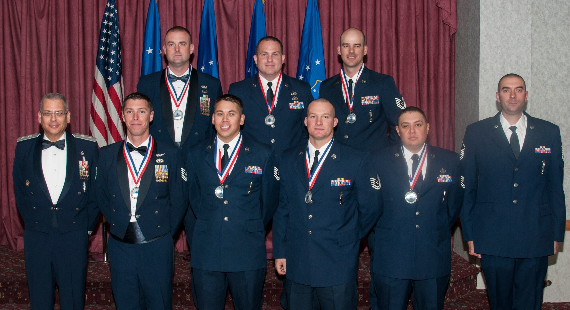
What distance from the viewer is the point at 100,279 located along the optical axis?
4.39 meters

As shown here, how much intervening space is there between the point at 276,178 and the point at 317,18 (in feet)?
8.91

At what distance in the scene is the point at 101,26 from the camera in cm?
526

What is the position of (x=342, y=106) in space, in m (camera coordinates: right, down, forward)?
(0.48, -0.41, 3.91)

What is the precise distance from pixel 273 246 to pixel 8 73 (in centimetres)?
435

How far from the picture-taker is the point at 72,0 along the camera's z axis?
5.52 m

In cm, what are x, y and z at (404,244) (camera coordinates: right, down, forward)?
(80, 61, 311)

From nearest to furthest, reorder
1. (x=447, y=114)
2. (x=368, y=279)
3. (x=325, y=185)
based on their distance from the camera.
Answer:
1. (x=325, y=185)
2. (x=368, y=279)
3. (x=447, y=114)

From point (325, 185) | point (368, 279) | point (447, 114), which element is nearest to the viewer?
point (325, 185)

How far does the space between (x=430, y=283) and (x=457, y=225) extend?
7.98ft

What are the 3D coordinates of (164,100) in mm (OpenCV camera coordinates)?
(-1012, -454, 3877)

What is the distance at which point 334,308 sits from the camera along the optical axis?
3.00 m

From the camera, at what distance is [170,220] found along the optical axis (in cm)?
332

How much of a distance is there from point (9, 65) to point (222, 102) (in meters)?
3.75

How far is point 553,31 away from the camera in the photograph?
15.3 feet

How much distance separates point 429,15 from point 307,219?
3598 millimetres

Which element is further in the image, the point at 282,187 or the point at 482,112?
the point at 482,112

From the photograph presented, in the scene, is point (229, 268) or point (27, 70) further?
point (27, 70)

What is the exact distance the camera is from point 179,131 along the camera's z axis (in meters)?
3.87

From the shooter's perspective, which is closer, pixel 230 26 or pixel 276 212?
pixel 276 212

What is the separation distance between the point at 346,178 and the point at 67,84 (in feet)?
13.1

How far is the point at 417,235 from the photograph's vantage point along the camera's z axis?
3.10m

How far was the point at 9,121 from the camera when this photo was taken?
559 centimetres
